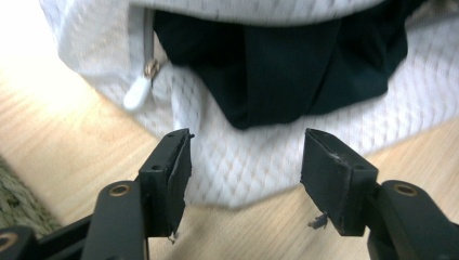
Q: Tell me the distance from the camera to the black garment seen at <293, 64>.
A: Around 0.103 m.
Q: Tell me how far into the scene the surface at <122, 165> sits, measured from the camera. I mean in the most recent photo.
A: Around 0.120 m.
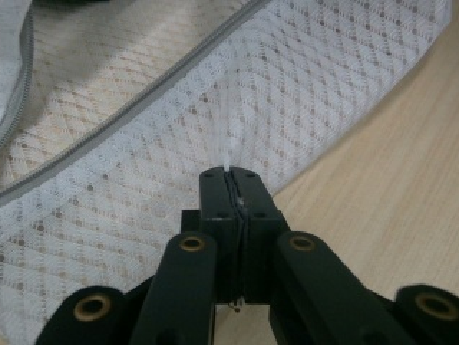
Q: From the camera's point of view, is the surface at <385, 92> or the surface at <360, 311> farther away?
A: The surface at <385, 92>.
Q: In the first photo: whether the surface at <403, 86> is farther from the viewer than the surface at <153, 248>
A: Yes.
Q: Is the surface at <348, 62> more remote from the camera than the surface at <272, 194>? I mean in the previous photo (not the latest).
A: Yes.
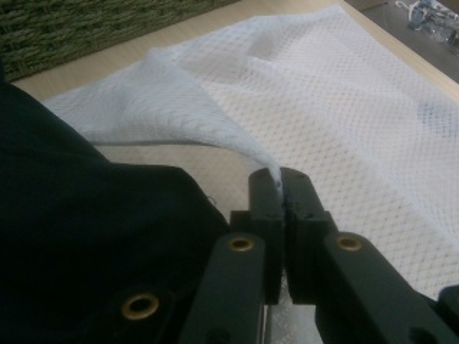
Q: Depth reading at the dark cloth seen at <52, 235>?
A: Around 0.124 m.
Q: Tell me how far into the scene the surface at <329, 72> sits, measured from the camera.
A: Around 0.315 m.
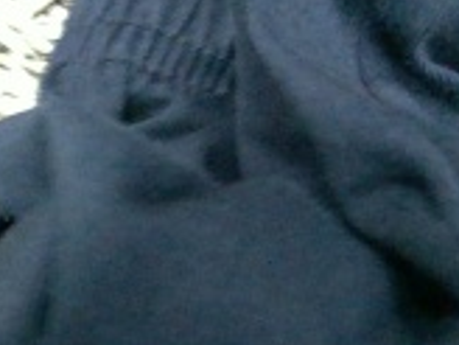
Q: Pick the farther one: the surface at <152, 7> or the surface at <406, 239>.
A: The surface at <152, 7>.
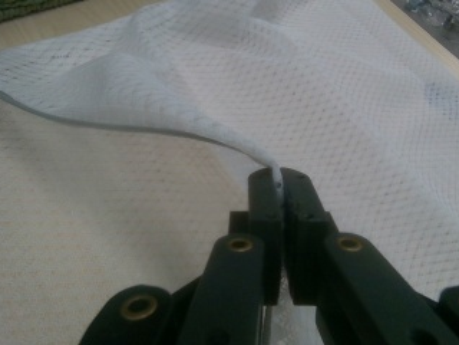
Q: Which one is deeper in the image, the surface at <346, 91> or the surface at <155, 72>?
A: The surface at <346, 91>.
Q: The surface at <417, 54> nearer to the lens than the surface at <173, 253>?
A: No.
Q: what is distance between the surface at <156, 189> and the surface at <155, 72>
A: Around 0.086 m.
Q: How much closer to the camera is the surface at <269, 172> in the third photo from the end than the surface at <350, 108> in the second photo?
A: 0.030 m.
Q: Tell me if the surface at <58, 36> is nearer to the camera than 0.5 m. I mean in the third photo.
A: Yes.
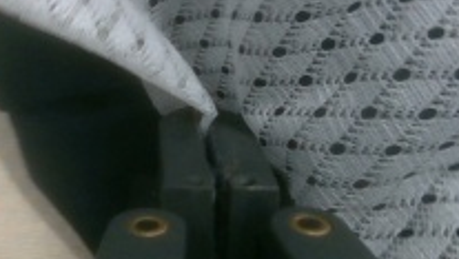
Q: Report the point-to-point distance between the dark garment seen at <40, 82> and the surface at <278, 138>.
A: Around 0.052 m.
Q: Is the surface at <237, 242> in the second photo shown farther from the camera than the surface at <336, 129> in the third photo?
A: No.
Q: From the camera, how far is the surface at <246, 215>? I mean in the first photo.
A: Around 0.109 m.
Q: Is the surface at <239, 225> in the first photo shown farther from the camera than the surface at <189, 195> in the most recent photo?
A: Yes.
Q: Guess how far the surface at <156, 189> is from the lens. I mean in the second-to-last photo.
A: Around 0.185 m.
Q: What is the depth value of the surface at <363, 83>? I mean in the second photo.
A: Around 0.140 m.
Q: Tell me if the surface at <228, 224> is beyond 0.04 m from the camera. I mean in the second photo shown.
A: Yes.
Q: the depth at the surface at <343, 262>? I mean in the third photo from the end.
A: Around 0.071 m.
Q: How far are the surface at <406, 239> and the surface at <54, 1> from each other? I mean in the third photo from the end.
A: Around 0.068 m.
